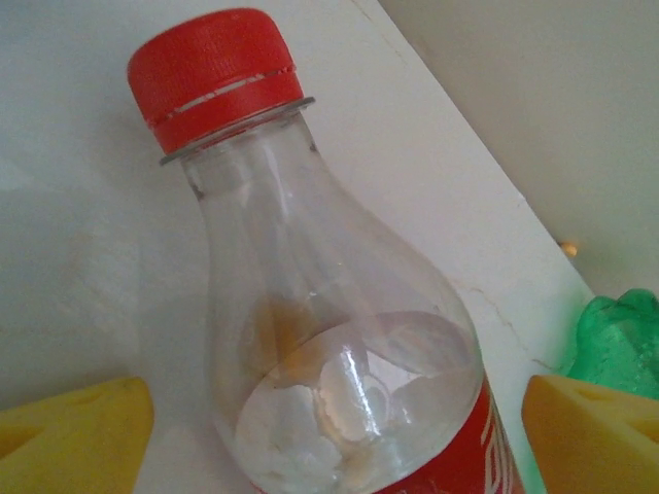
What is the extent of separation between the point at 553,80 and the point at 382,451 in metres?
0.158

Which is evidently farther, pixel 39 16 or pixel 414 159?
pixel 414 159

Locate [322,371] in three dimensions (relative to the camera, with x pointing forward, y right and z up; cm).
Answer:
(7.6, -0.1, -2.3)

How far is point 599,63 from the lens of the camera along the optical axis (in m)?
0.148

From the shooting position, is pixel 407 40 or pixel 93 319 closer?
pixel 93 319

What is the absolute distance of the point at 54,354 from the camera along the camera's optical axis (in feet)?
0.284

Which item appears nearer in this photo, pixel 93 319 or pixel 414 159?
pixel 93 319

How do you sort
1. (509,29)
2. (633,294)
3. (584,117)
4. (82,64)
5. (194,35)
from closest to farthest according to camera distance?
(194,35)
(82,64)
(509,29)
(584,117)
(633,294)

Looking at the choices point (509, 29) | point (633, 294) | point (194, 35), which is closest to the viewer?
point (194, 35)

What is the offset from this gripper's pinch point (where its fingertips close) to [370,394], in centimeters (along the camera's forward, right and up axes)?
(-1.9, 0.6, 0.8)

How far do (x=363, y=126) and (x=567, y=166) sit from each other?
120 mm

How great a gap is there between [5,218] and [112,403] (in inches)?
1.71

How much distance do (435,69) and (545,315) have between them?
0.145 meters

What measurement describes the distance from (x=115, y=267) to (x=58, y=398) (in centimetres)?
3.0

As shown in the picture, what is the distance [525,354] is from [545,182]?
3.60 inches

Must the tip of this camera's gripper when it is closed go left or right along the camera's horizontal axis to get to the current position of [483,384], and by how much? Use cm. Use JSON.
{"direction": "right", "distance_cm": 3.1}

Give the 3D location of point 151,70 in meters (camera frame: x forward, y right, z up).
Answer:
(0.067, -0.030, 0.029)

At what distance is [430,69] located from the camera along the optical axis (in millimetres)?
177

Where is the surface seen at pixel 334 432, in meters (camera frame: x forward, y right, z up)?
(0.074, 0.001, -0.034)

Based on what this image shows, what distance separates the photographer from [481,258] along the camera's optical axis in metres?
0.185

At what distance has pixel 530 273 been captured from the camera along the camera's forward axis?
8.38 inches

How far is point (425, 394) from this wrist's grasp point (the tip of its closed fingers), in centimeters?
2.5

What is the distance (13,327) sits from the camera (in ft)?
0.271

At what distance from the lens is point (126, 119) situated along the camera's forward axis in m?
0.095

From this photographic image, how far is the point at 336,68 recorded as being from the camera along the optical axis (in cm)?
13.3

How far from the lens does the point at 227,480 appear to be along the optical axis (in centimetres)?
11.1

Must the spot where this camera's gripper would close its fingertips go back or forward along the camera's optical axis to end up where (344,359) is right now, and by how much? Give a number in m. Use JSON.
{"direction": "back", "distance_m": 0.018}
